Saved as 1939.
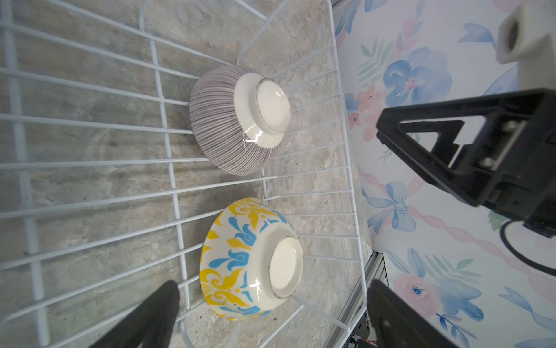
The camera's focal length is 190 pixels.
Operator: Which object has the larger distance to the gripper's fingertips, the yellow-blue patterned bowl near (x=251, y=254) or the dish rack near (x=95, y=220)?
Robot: the dish rack
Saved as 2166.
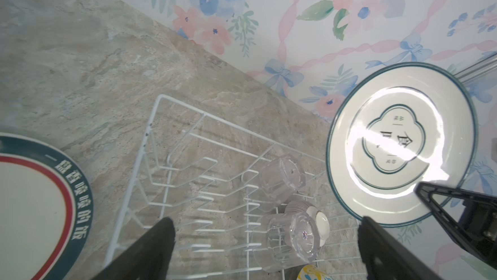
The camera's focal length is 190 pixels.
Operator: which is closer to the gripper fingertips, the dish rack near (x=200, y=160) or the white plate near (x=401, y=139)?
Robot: the white plate
